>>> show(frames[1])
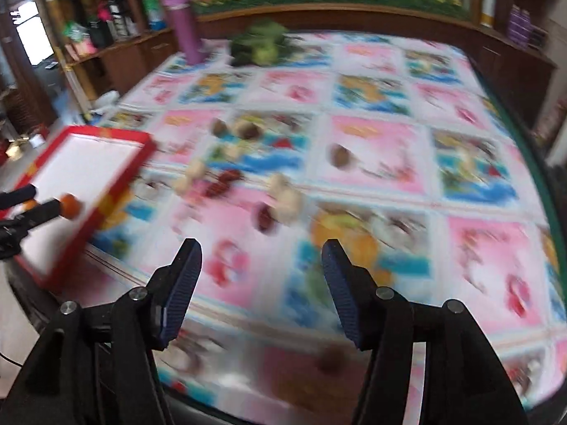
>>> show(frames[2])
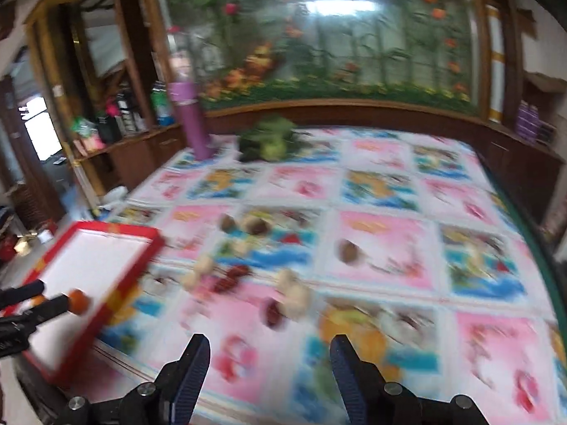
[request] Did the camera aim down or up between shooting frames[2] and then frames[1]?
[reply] down
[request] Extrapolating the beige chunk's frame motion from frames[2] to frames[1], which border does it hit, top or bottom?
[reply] top
